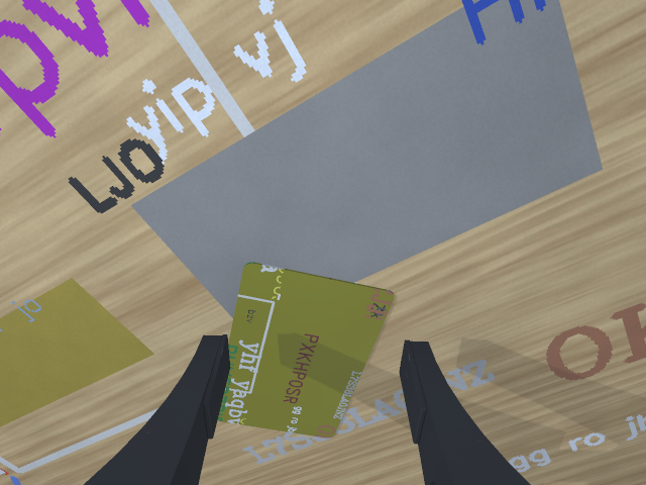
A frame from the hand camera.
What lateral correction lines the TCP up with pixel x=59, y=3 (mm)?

left: 62 mm

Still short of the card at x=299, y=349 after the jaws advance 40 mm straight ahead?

no

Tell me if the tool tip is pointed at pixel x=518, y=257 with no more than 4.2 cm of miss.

no

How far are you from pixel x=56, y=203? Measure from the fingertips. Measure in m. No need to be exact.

~0.10 m

